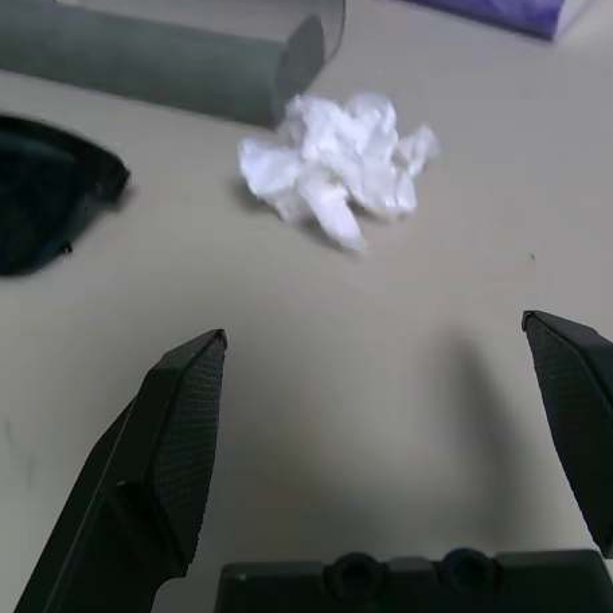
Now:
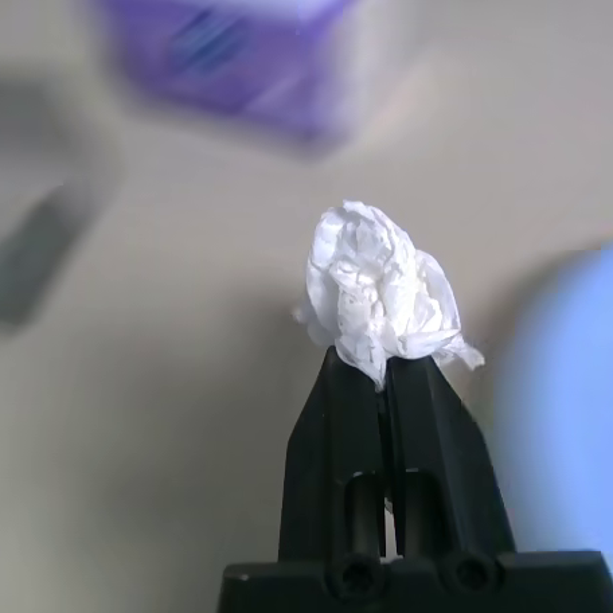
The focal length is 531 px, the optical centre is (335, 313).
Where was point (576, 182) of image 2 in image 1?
out of view
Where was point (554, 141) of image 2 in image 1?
out of view
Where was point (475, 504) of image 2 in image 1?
on the gripper
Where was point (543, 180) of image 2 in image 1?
out of view
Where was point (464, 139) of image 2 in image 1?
out of view
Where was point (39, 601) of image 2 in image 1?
[296, 324]
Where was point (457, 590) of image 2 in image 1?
on the gripper
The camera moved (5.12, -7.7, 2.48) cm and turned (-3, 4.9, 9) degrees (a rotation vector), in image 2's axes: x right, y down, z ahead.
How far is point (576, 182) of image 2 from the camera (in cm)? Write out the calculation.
In image 1: out of view, so can't triangulate
Estimated depth ≈ 21.6 cm
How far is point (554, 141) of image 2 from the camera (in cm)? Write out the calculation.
In image 1: out of view, so can't triangulate
Estimated depth ≈ 23.0 cm
